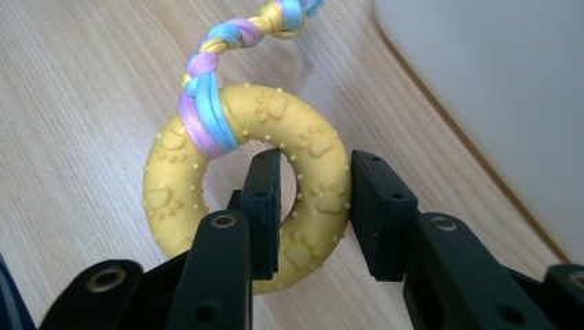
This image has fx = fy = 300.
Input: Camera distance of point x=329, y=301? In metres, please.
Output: 0.141 m.
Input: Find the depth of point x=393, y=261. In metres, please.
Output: 0.079 m.
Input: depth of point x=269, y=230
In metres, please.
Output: 0.076 m.
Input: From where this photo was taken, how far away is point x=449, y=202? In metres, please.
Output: 0.154 m.
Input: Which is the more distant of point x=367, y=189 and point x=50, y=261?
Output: Point x=50, y=261.
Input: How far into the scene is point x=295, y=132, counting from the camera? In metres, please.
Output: 0.095 m.
